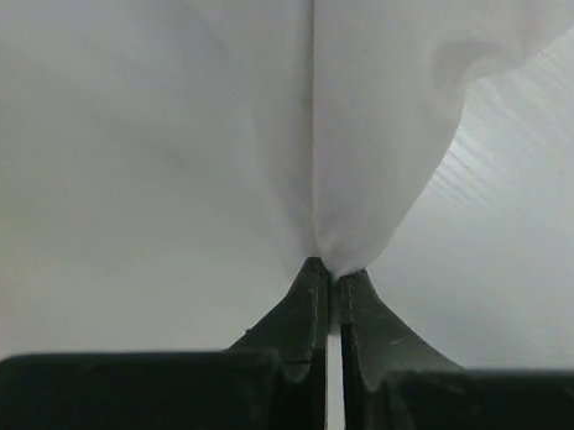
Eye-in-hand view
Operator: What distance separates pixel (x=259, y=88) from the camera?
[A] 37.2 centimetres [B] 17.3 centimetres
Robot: [B] 17.3 centimetres
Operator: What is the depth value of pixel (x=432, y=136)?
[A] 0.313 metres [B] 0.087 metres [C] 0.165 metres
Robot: [C] 0.165 metres
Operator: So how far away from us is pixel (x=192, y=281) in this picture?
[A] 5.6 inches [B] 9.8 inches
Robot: [B] 9.8 inches
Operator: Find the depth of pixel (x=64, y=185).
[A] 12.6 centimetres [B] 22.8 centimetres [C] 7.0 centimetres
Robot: [B] 22.8 centimetres
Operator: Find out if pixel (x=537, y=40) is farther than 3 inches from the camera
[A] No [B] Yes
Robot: [B] Yes
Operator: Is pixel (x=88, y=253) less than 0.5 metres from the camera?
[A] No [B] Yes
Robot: [B] Yes
